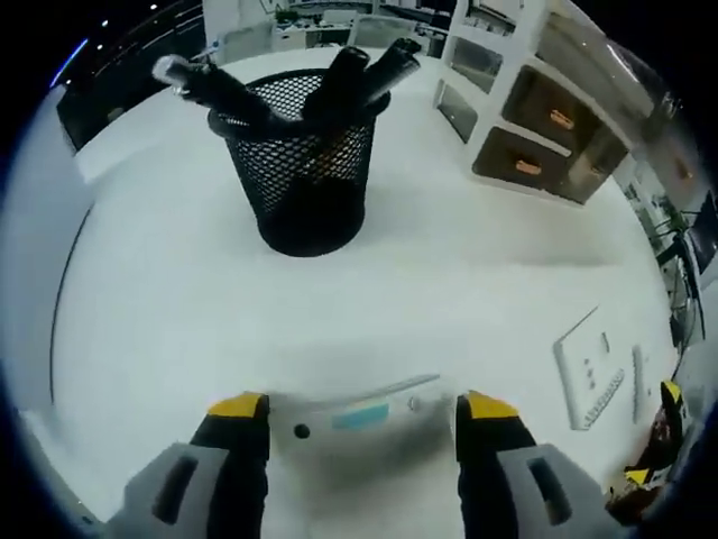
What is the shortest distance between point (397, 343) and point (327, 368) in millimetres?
44

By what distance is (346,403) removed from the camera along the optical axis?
4.72 inches

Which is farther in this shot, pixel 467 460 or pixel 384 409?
pixel 384 409

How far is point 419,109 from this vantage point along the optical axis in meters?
0.261

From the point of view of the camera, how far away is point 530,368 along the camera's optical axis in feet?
0.437

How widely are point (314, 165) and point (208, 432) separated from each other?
12.3cm

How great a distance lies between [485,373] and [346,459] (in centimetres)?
10.0

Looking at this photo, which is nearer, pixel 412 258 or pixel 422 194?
pixel 412 258

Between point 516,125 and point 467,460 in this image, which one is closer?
point 467,460

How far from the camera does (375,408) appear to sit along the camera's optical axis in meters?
0.120

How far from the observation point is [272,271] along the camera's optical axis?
0.148 m

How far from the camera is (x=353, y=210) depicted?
144mm

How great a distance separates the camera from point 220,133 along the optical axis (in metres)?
0.069

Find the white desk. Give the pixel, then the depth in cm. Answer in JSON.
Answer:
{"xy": [168, 314], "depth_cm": 12.8}

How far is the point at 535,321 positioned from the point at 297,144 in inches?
7.64

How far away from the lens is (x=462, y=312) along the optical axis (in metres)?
0.146

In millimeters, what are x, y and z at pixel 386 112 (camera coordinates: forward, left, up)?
(245, -30, 223)

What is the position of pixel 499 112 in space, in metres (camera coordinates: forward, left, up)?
(0.129, -0.110, 0.140)
